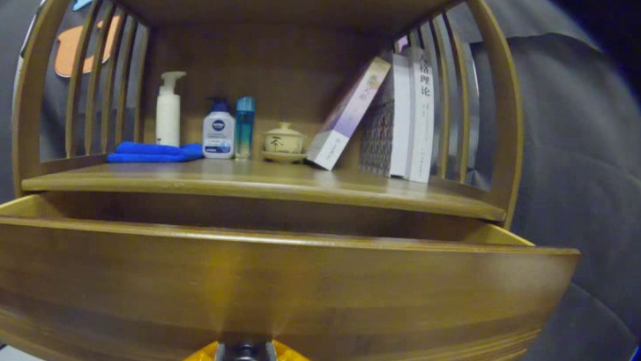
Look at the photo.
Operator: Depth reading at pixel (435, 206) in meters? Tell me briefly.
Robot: 0.253 m from the camera.
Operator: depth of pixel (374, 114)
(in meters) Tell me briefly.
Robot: Depth: 0.513 m.
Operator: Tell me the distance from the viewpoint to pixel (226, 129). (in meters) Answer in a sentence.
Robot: The camera is 0.502 m from pixel (226, 129).
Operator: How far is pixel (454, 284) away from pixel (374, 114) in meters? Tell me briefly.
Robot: Best guess: 0.425 m.
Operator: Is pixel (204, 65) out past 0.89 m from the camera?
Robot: Nope.
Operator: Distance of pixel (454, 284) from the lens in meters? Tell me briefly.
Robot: Somewhere near 0.142 m.
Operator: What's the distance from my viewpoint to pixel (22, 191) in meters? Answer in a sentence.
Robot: Its depth is about 0.175 m.
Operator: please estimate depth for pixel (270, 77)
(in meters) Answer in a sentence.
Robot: Pixel (270, 77) sits about 0.543 m away.
